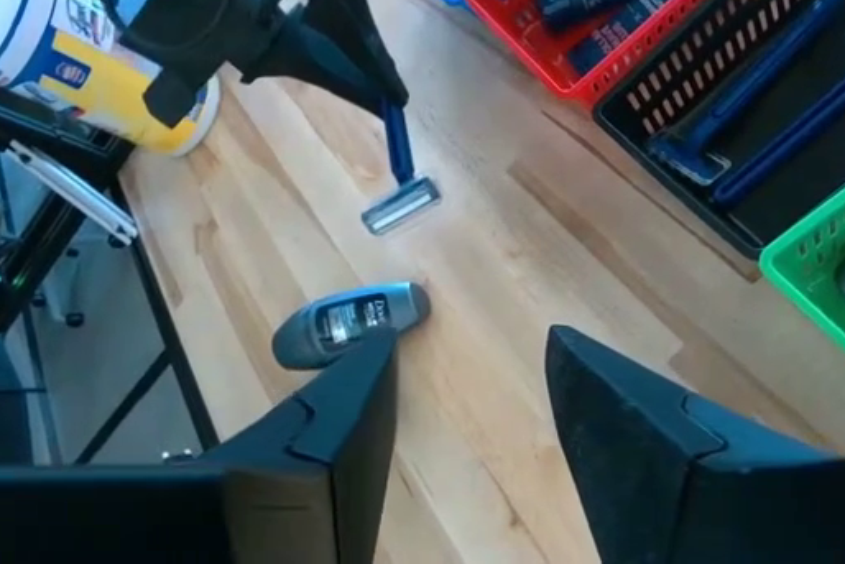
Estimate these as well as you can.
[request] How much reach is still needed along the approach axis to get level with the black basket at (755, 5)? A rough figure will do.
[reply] 20 cm.
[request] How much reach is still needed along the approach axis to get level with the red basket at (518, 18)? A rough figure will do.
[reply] 29 cm.
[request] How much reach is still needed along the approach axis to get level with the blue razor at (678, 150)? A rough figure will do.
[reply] 19 cm.
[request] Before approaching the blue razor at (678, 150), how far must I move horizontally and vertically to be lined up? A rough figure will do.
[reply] 12 cm to the right, 1 cm up.
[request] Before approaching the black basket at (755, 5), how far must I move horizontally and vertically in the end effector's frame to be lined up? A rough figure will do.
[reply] 15 cm to the right, 8 cm up.
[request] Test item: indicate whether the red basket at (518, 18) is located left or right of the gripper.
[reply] Right.
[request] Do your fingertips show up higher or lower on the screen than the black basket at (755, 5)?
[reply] Lower.
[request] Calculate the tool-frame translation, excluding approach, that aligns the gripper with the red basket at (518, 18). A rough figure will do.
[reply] 4 cm to the right, 8 cm up.
